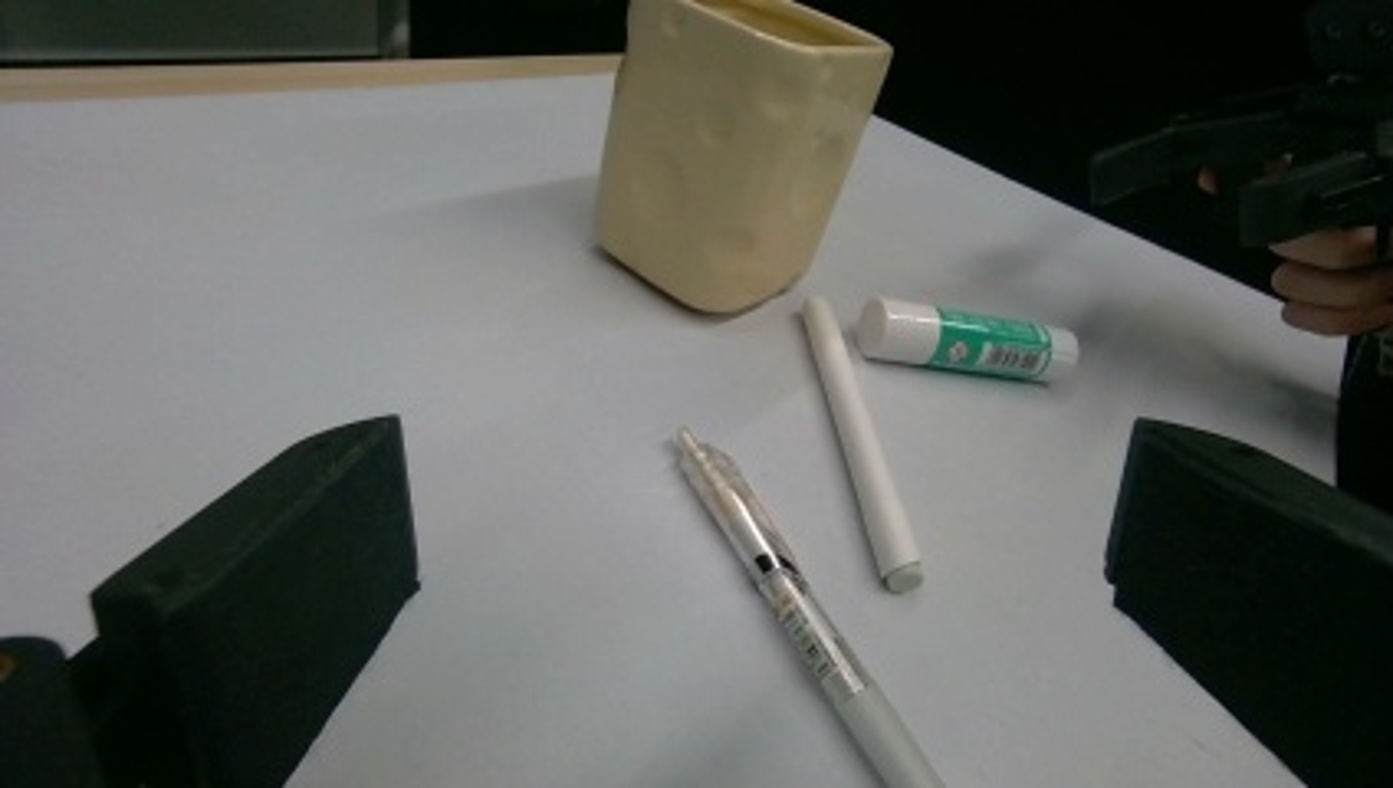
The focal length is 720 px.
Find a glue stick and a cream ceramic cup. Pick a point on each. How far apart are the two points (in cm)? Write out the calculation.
Glue stick: pixel (921, 336), depth: about 29.5 cm
Cream ceramic cup: pixel (747, 83), depth: about 23.5 cm
Offset across the image: about 11.0 cm
Depth offset = 29.5 - 23.5 = 6.0 cm
Total distance = sqrt(offset across the image^2 + depth offset^2) = sqrt(11.0^2 + 6.0^2) = 12.5 cm
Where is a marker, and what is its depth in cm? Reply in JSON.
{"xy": [882, 510], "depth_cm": 21.8}
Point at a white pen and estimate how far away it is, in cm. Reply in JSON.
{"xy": [878, 730], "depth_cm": 16.4}
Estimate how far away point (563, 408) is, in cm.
23.5
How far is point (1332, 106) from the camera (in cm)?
29.8
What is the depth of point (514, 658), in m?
0.17
